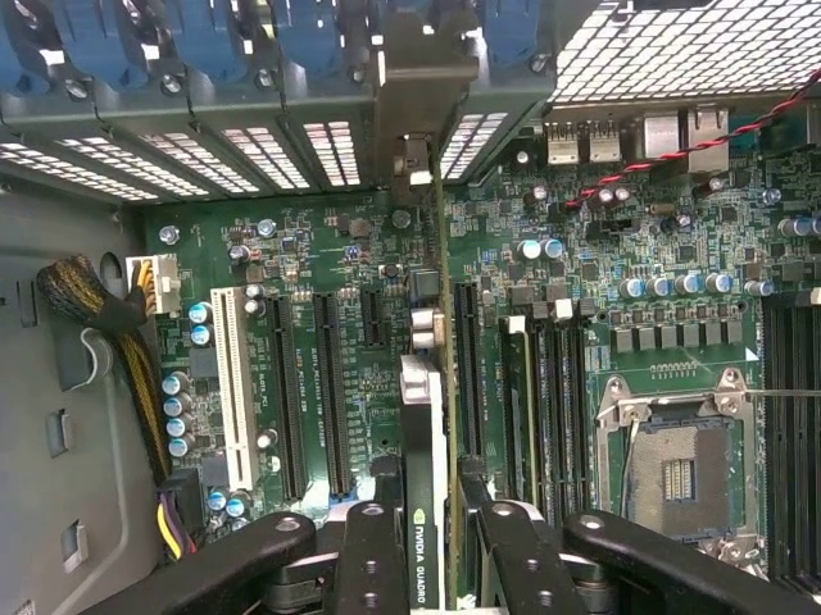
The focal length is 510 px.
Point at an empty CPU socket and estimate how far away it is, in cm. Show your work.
Location: (672, 467)
Edges: (598, 463), (755, 452)
Size in the image = sqrt((755 - 598)**2 + (463 - 452)**2) = 157 px
Physical size ~ 7.7 cm
Distance = focal length * physical size / size in the image = 510 * 7.7 / 157 = 25.0 cm
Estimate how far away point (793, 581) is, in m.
0.238
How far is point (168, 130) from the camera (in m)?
0.121
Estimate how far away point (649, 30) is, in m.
0.132
